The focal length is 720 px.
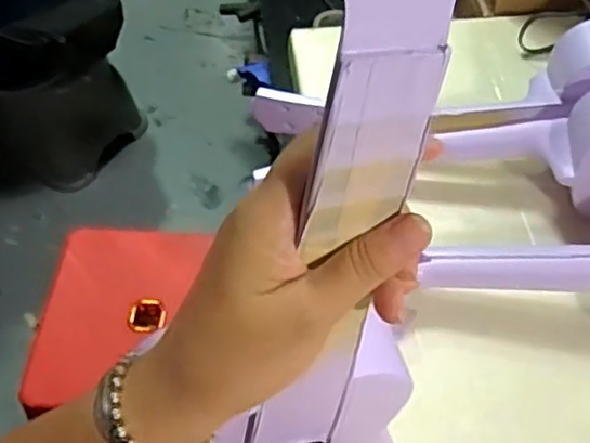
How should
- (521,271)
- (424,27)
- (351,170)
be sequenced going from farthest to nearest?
(521,271) → (351,170) → (424,27)

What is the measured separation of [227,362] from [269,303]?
0.03m

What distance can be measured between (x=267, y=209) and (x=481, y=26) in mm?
777

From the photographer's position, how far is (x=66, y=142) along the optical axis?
1.58 metres

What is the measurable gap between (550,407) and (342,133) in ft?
1.64

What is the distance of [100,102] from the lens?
1.56 metres

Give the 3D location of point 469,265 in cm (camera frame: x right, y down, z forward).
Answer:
(16.4, 4.0, 65.8)

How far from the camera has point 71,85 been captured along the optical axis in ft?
5.05

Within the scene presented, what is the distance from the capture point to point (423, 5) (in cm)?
19.7

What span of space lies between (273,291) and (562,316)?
511mm

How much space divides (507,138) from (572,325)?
0.20 meters

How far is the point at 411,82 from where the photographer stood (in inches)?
8.28

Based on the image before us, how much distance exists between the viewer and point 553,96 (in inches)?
28.56

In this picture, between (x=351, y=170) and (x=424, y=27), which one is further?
(x=351, y=170)

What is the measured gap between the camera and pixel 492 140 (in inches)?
29.09

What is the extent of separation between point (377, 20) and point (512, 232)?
1.933 feet

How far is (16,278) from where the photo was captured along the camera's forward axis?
1.60 meters

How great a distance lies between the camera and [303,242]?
0.26 m

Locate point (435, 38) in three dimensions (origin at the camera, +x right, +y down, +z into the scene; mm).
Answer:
(42, -54, 204)

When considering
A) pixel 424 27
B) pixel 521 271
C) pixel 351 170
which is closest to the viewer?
pixel 424 27

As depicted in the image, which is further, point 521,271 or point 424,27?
point 521,271

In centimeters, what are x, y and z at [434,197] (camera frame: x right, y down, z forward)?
(15.1, -2.6, 75.3)
